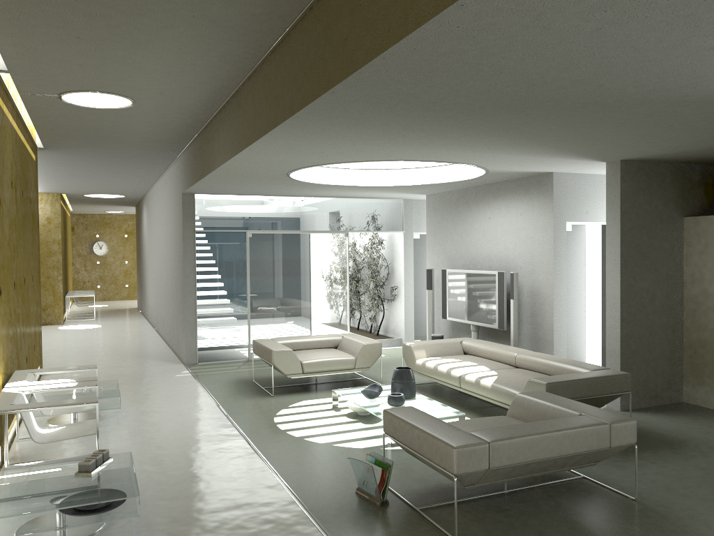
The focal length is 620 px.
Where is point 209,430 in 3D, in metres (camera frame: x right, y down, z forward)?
(-1.46, 1.61, 6.13)

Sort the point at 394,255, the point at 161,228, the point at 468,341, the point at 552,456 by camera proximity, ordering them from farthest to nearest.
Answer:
the point at 161,228 → the point at 394,255 → the point at 468,341 → the point at 552,456

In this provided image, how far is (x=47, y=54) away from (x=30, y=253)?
3.75 meters

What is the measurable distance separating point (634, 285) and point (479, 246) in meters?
2.68

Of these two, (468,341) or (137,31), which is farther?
(468,341)

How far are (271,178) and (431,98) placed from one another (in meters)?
4.33

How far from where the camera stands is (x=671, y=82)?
3539 mm

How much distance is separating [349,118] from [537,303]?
4443mm

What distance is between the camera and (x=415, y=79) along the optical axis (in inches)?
135

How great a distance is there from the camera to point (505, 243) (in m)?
8.48

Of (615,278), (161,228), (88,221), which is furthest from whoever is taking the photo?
(88,221)

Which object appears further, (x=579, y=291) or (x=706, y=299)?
(x=579, y=291)

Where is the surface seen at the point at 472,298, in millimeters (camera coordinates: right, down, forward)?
(1649, 433, 8837)

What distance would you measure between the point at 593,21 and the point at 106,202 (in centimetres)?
1806

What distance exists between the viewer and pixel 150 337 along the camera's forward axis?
1300 cm

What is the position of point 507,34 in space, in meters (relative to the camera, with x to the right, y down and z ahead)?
(0.66, -1.03, 2.73)

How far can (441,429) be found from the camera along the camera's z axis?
160 inches

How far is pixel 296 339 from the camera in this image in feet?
27.5

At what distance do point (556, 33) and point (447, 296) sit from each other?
22.6 ft

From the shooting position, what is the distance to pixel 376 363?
965 cm

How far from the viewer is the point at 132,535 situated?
12.6 feet

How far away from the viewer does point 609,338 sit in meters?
6.80

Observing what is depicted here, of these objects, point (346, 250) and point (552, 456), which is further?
point (346, 250)
